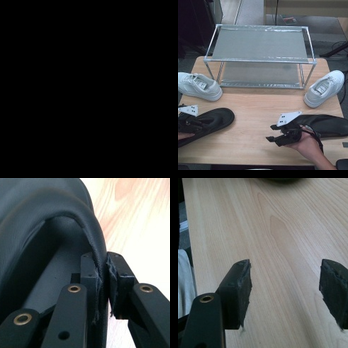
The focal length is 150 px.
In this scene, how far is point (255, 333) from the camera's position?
15.3 cm

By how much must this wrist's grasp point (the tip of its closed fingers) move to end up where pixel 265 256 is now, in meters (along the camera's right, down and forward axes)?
(-0.013, -0.014, 0.080)

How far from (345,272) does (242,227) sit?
170 millimetres

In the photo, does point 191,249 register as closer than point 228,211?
Yes

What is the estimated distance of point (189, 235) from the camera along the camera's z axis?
240 mm

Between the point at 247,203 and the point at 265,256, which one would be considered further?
the point at 247,203

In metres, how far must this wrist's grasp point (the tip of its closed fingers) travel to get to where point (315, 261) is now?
0.077

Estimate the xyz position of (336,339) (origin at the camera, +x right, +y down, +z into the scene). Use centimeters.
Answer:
(6.7, 6.9, 13.4)

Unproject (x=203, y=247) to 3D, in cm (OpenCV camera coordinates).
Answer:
(-8.3, -2.2, 22.3)

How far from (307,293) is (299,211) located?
4.70 inches

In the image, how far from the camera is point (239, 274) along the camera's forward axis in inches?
3.32

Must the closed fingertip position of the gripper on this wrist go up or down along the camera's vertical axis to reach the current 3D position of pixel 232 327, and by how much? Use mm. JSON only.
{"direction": "down", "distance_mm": 25}

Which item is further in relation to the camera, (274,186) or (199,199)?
(199,199)

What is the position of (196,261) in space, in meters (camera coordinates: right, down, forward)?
(-0.089, -0.001, 0.213)

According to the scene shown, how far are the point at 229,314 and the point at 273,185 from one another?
23.7 centimetres

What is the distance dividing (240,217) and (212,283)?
106mm

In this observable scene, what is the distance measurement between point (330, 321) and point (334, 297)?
7.5 cm

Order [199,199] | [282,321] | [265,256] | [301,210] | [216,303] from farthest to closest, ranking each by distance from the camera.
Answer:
[199,199] → [301,210] → [265,256] → [282,321] → [216,303]

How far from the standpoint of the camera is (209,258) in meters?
0.211

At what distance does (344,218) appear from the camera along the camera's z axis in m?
0.192

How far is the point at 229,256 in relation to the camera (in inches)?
8.03

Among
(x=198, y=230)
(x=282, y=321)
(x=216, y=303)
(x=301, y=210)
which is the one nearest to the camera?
(x=216, y=303)

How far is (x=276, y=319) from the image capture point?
6.08 inches

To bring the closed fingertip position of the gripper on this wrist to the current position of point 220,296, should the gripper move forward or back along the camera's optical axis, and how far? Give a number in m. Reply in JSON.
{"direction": "back", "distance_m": 0.038}

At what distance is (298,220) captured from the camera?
207mm

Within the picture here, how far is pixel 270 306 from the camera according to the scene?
0.162 meters

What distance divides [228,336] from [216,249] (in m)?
0.114
